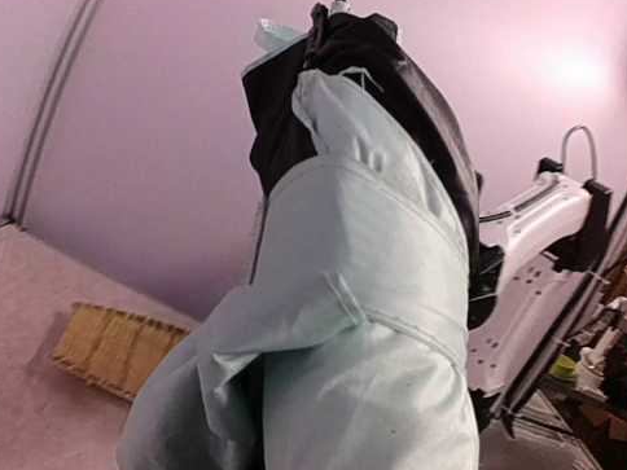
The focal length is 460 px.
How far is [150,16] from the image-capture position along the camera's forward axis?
2.167 ft

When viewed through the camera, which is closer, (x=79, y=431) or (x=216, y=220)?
(x=79, y=431)

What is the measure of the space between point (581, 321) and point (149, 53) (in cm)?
91.6

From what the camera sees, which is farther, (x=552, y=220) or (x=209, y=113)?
(x=209, y=113)

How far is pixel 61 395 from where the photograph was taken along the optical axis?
41.1 cm

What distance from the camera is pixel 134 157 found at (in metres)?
0.720

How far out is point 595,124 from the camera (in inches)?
27.04

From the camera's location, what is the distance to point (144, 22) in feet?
2.176

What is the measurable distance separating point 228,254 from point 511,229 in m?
0.502

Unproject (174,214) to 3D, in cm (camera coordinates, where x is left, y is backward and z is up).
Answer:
(23.3, -74.3, 3.6)

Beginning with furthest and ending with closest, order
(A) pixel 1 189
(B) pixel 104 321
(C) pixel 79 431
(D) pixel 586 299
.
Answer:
(D) pixel 586 299 → (A) pixel 1 189 → (B) pixel 104 321 → (C) pixel 79 431

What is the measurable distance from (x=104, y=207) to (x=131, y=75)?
23.0cm

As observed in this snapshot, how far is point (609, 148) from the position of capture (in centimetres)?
69.7

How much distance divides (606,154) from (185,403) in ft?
2.785

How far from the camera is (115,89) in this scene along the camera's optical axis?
691 millimetres

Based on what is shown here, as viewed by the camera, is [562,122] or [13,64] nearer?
[13,64]

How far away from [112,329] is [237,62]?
43.6 cm

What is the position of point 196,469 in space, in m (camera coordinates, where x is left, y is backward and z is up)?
(0.024, -0.083, -0.047)

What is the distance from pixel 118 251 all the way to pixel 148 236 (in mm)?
67

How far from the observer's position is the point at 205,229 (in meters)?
0.749

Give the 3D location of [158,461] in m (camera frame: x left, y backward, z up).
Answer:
(0.031, -0.080, -0.045)

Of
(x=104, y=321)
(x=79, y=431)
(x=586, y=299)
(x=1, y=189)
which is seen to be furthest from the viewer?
(x=586, y=299)

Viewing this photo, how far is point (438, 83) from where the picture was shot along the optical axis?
68.3 cm
